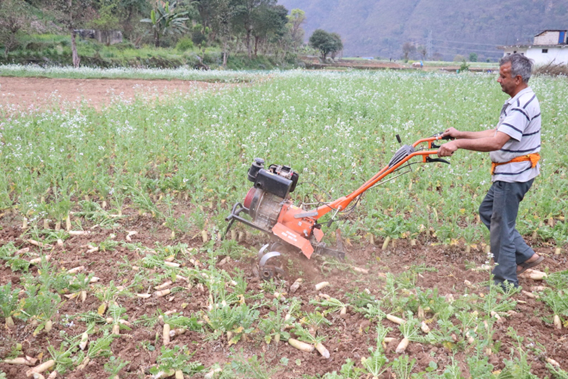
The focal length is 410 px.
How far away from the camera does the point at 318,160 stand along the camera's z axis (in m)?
6.99

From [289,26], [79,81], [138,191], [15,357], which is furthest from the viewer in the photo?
[289,26]

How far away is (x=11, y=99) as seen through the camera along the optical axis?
12.6 metres

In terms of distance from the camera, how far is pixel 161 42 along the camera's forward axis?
4038cm

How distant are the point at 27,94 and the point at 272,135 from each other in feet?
34.9

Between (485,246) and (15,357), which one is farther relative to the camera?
(485,246)

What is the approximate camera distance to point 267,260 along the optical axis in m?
4.12

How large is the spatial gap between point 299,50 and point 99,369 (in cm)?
7173

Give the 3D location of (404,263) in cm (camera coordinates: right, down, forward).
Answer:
(133, 82, 458)

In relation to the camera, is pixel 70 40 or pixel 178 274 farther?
pixel 70 40

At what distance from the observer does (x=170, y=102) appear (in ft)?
38.8

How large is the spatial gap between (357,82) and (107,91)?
1059cm

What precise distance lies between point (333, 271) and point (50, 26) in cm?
3361

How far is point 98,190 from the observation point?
5902mm

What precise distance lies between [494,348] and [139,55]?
33572mm

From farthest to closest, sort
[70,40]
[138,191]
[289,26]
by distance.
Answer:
[289,26] > [70,40] > [138,191]

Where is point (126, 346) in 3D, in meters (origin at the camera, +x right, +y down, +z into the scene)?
(-1.24, 1.24, 3.25)

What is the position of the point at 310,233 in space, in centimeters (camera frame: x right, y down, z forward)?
(26, 45, 418)

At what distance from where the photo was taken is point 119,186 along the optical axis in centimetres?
564

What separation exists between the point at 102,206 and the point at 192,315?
2.75 m

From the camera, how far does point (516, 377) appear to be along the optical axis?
273 centimetres

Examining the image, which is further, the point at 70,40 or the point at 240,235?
the point at 70,40

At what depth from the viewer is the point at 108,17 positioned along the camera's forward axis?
112 ft
